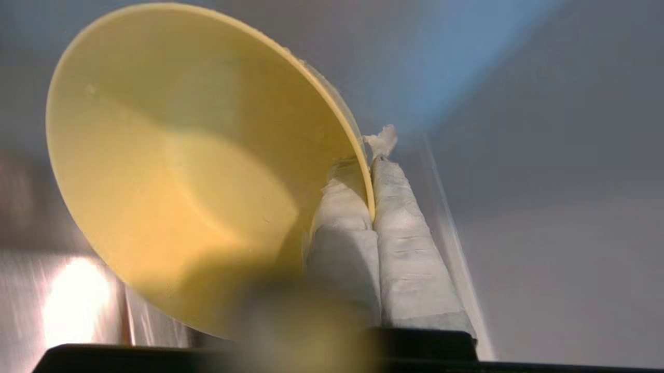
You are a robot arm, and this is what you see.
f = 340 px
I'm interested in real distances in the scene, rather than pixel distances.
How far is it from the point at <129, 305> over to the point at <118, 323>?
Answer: 2.1 centimeters
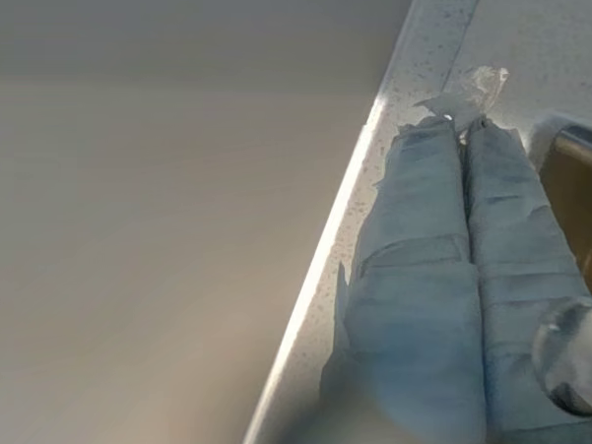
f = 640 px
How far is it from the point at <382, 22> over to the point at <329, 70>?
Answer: 5.8 centimeters
